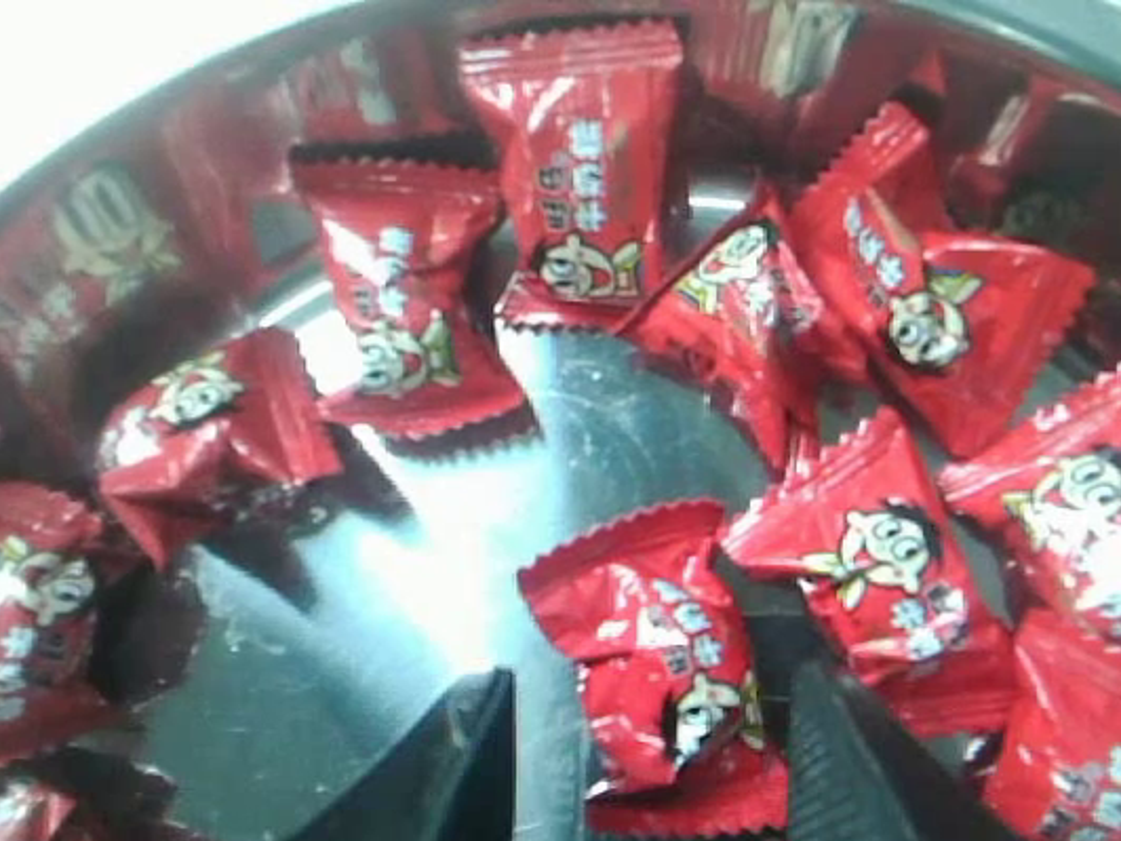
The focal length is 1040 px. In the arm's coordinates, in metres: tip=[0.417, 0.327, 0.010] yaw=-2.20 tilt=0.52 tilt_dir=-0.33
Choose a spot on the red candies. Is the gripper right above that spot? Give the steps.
Red candies: at (662, 681)
Spot straight below the gripper: (666, 731)
Error right in the picture ~ -0.001 m
Error up in the picture ~ 0.006 m
Picture right, in the arm's axes = (cos(yaw), sin(yaw)) = (cos(-2.20), sin(-2.20)) = (-0.589, -0.808)
Picture up, in the arm's axes = (-sin(yaw), cos(yaw)) = (0.808, -0.589)
Move = error right * picture right + error up * picture up = -0.001 * (-0.589, -0.808) + 0.006 * (0.808, -0.589) = (0.005, -0.003) m
Target = tip + move = (0.417, 0.327) + (0.005, -0.003) = (0.422, 0.324) m
Distance to move = sqrt(0.005**2 + (-0.003)**2) = 0.006 m
Lined up (within 0.02 m)? 0.006 < 0.02, so yes
